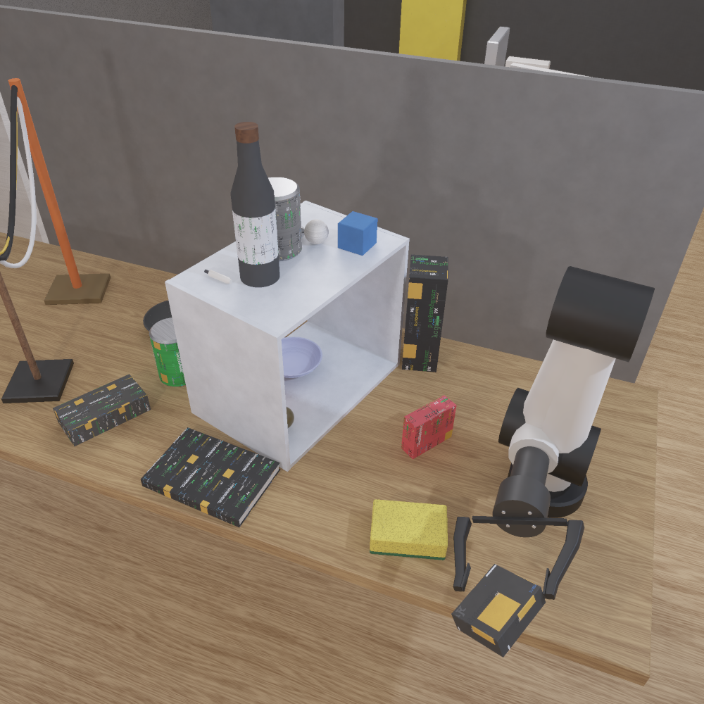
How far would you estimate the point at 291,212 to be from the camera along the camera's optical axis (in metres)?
0.979

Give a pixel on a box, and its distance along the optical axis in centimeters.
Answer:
(424, 312), 116.0 centimeters

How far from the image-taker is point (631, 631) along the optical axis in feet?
2.817

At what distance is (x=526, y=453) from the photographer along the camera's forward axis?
91.2cm

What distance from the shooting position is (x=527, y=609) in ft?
2.368

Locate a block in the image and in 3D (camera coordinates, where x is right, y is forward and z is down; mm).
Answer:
[357,233], at (8, 1021, -185)

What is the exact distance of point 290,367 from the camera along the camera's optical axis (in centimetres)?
123.4

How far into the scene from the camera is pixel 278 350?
89.5cm

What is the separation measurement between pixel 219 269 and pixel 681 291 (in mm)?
2387

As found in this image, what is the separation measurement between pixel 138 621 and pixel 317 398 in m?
0.874

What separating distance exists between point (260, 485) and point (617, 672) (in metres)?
0.551

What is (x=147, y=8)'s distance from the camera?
4212 millimetres

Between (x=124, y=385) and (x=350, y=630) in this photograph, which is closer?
(x=124, y=385)

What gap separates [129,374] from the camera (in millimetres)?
1176

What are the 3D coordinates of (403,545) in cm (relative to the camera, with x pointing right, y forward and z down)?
(7.3, 92.2, 27.3)

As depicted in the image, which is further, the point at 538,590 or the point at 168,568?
the point at 168,568

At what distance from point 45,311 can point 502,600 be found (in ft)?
3.613

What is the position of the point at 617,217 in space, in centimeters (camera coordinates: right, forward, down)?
(55.2, 135.9, -27.8)

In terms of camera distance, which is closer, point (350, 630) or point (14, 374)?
point (14, 374)
